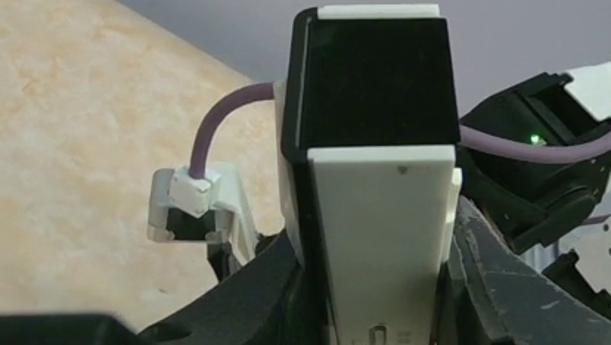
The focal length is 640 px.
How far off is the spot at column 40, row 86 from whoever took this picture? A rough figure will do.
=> approximately 26 in
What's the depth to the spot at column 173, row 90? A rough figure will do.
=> approximately 30 in
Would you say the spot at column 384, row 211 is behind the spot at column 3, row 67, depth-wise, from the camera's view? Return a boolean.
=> false
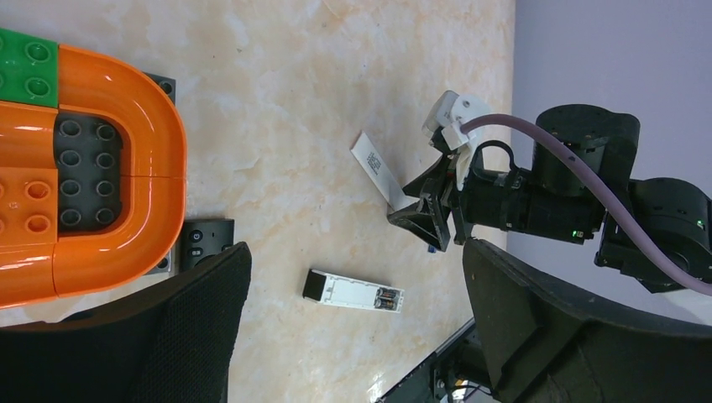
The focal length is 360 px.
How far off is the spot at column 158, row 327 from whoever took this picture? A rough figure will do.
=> approximately 3 in
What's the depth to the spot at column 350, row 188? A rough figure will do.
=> approximately 15 in
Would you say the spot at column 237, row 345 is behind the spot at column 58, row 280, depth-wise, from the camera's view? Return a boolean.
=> true
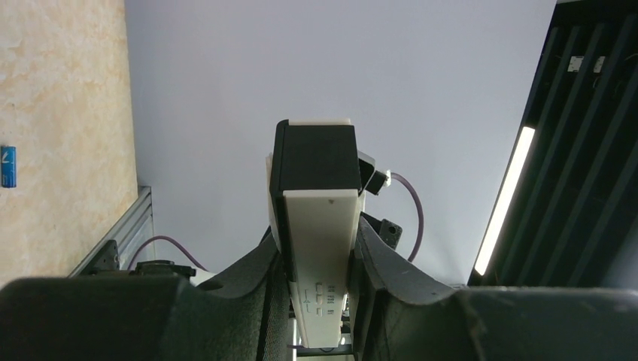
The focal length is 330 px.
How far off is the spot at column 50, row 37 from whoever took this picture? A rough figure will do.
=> approximately 15 in
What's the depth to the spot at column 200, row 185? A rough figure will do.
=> approximately 31 in
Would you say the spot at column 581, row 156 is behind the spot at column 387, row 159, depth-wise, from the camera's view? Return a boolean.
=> true
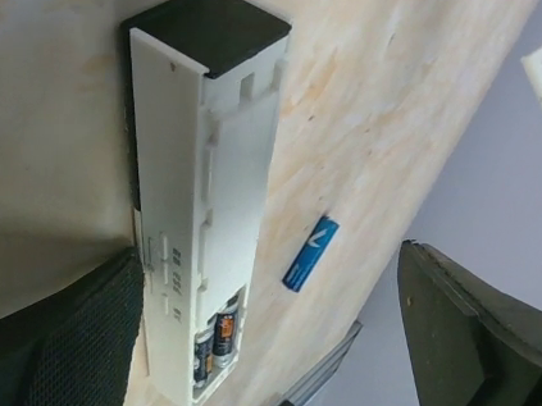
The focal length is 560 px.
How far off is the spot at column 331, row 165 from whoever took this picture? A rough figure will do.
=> approximately 10 in
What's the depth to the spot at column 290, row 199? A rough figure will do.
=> approximately 9 in
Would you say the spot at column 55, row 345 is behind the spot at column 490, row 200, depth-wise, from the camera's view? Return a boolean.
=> false
